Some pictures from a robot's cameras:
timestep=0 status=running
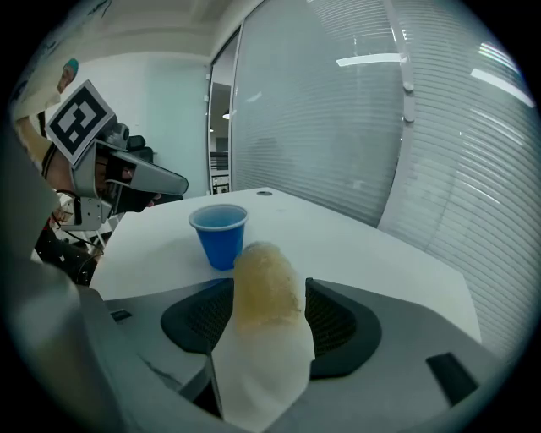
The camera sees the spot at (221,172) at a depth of 203 centimeters.
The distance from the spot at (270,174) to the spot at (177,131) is 153 centimeters.
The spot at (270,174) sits 67 centimeters from the camera.
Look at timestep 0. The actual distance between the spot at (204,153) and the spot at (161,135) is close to 61 centimeters.
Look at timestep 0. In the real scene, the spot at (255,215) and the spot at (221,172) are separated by 201 centimeters, point to point.
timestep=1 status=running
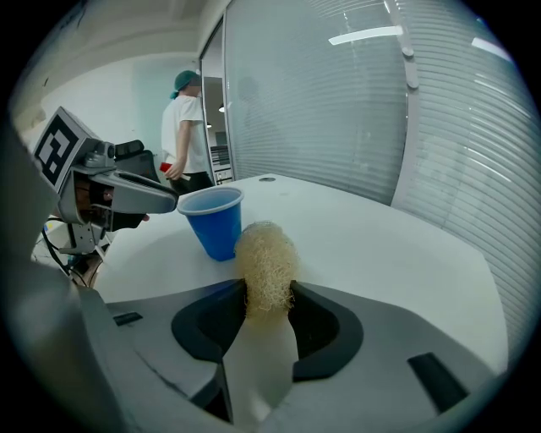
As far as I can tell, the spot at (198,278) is 13 centimeters from the camera.
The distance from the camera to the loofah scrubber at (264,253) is 10 centimeters.
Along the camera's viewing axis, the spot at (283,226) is 21 centimeters out.
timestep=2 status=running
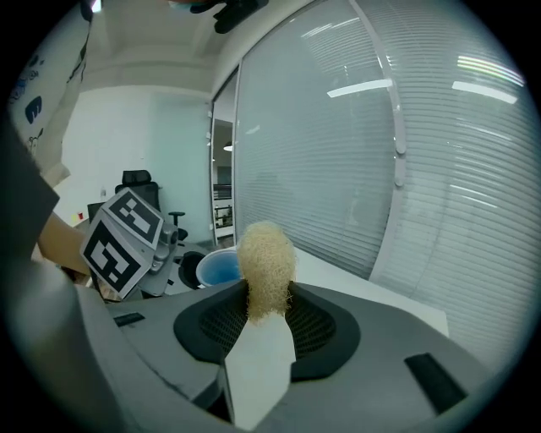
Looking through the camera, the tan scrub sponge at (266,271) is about 10 centimeters away.
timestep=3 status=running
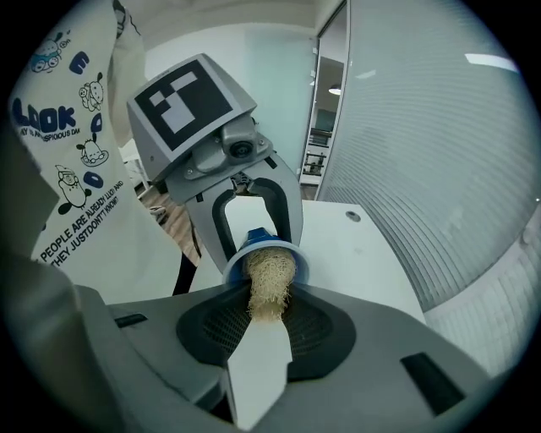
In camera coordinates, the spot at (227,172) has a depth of 12 centimeters.
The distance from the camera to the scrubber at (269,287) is 7 centimeters.
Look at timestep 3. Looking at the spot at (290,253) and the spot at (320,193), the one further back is the spot at (320,193).
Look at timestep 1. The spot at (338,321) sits 4 centimeters from the camera.
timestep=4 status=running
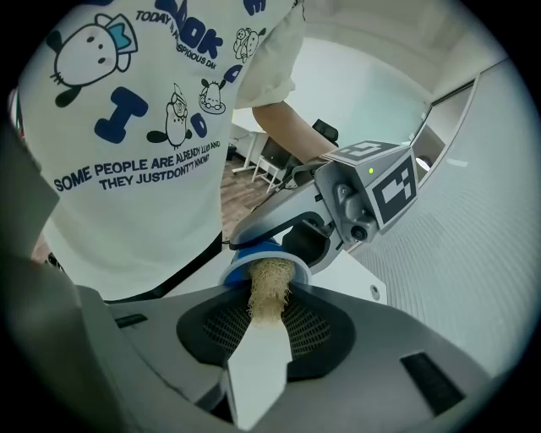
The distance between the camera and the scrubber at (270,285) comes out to 9 centimeters.
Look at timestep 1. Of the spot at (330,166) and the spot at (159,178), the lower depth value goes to the spot at (330,166).
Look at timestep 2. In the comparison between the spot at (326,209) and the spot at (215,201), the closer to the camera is the spot at (326,209).
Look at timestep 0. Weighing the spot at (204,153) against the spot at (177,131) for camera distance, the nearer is the spot at (177,131).
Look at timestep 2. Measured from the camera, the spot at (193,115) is 134 centimeters away.
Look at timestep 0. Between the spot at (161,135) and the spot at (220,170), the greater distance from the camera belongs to the spot at (220,170).
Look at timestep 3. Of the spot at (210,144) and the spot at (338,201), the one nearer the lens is the spot at (210,144).
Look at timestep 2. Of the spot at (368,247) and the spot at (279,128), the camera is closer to the spot at (368,247).
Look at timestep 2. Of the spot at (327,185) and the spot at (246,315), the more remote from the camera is the spot at (327,185).
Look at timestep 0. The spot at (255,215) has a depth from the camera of 33 centimeters.
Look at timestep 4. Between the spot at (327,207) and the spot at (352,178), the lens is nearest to the spot at (352,178).
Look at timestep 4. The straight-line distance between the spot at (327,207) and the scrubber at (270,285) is 8 centimeters.
